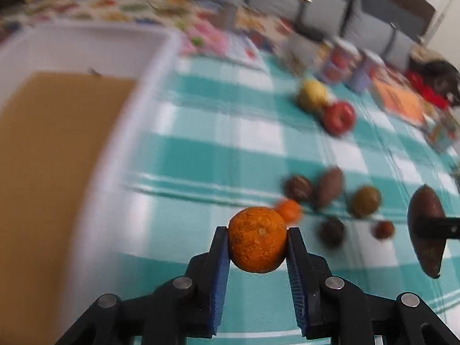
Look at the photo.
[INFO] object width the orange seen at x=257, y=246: 1.1 inches
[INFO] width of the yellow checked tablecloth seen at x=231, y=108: not found
